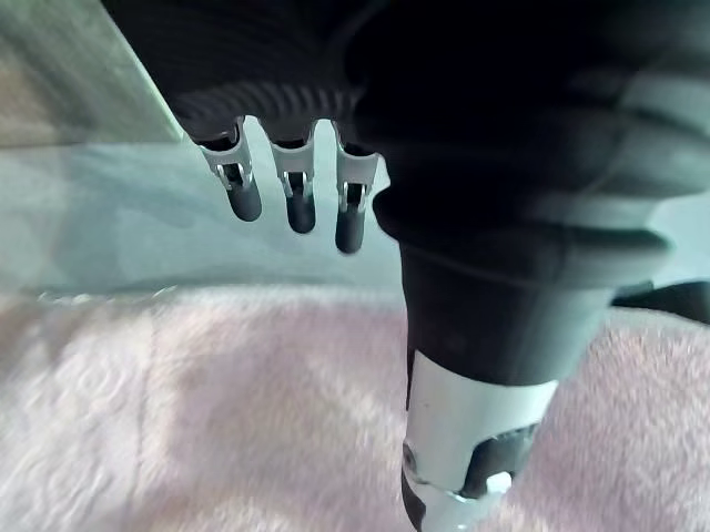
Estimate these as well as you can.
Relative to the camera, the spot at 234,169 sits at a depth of 141 millimeters.
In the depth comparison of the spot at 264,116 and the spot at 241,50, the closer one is the spot at 241,50.
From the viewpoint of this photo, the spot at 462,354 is 69 millimeters away.
